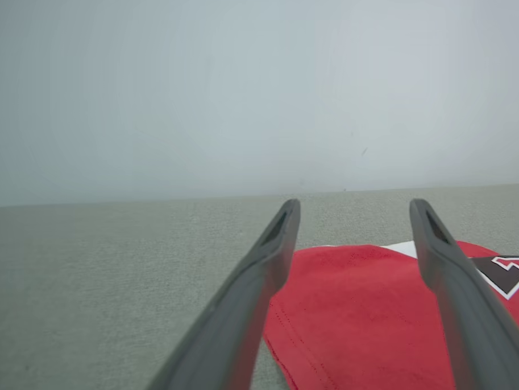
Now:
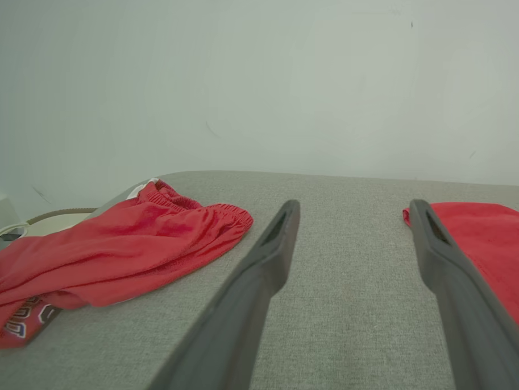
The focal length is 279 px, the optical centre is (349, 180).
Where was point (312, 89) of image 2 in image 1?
[138, 71]
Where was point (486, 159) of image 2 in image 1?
[378, 158]
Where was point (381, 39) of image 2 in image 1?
[233, 5]
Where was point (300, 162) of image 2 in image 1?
[137, 173]
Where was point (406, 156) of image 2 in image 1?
[286, 159]
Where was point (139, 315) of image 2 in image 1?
out of view
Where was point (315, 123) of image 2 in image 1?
[151, 120]
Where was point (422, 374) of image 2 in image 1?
out of view
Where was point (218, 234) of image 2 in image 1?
out of view
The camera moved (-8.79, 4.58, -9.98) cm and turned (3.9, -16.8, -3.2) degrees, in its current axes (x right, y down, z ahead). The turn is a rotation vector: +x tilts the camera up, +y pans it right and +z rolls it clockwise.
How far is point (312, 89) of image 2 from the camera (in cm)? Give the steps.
In image 1: (138, 71)
Lens distortion: too large to triangulate
Depth by eye ≈ 54.5 cm
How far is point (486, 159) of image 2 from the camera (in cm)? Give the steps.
In image 1: (378, 158)
Lens distortion: small
Without the rotation = (378, 158) rotated by (-3.9, 16.8, 3.2) degrees = (466, 180)
Parallax in y = 180 − 159 = 21 px
Pixels from centre = 180 − 180 = 0 px
Depth = (focal length × move down − pixels from centre × move ahead) ÷ parallax = (279 × 4.58 − 0 × (-9.98)) ÷ 21 = (1277.82 − 0) ÷ 21 = 1277.82 ÷ 21 = 60.8 cm
